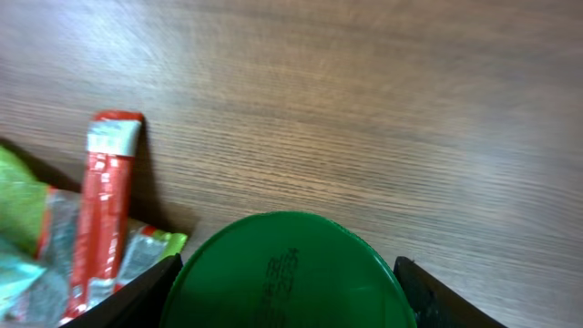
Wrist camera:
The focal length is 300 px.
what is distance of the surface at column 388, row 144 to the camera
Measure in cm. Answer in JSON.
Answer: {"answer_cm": 20.1}
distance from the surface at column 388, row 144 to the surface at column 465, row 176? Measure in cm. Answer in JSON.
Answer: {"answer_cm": 5.9}
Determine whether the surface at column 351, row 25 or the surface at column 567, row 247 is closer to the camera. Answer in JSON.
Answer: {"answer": "surface at column 351, row 25"}
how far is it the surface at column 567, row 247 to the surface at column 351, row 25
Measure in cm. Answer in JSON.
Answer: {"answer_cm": 22.3}
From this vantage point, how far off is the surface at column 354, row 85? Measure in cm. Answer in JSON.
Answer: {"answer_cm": 19.2}
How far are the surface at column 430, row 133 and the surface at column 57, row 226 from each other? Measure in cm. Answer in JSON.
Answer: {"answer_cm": 26.5}
